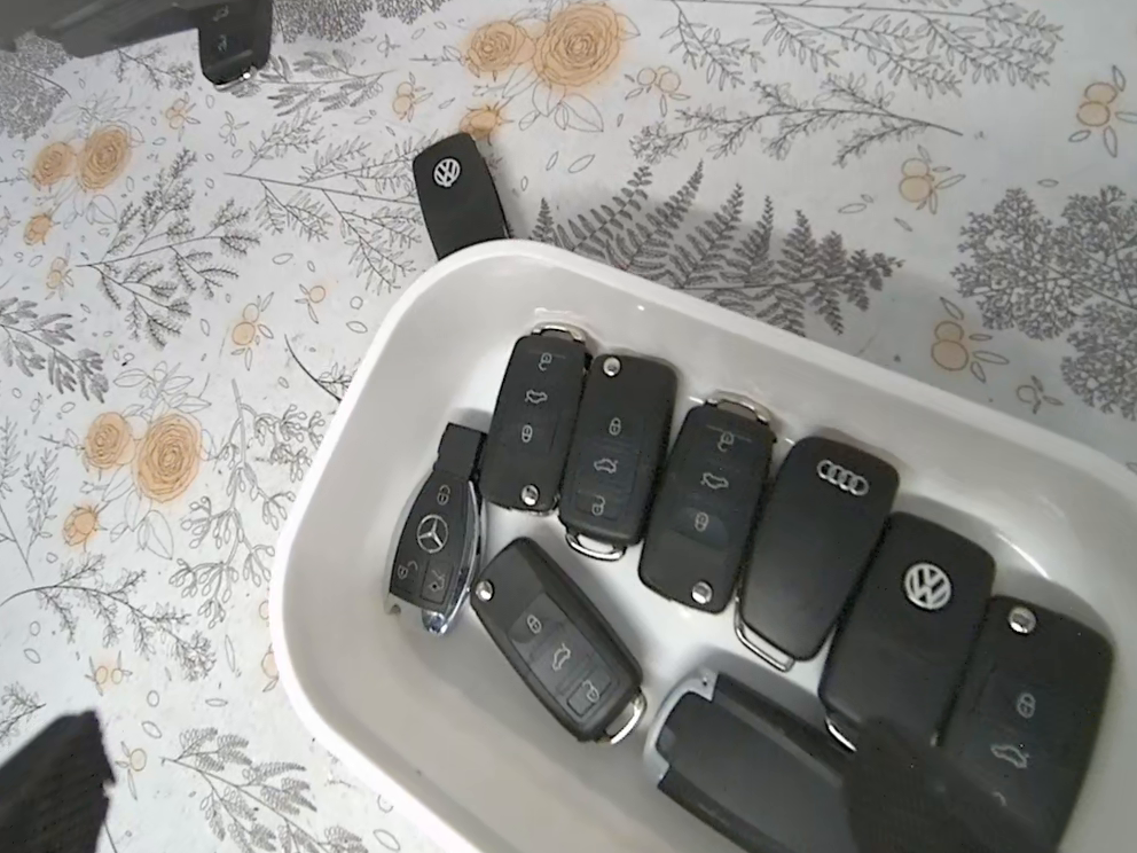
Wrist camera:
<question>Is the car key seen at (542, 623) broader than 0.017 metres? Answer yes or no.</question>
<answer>Yes.</answer>
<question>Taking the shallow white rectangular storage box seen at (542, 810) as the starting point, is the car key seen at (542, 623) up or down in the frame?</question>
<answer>up</answer>
